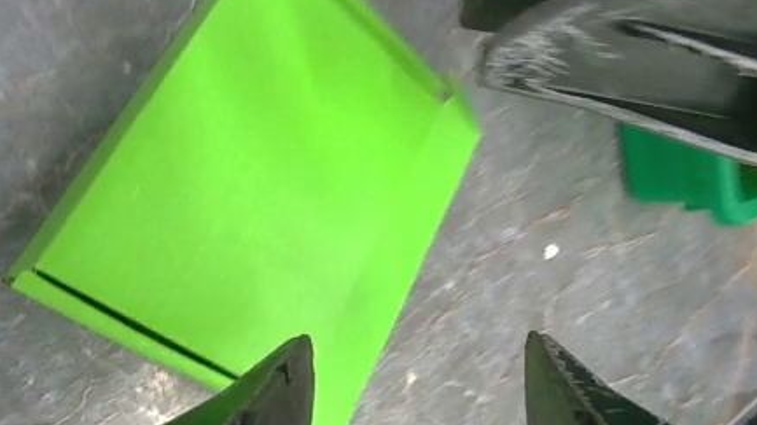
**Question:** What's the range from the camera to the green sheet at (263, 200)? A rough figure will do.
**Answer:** 0.20 meters

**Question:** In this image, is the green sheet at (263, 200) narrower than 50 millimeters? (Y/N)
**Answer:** N

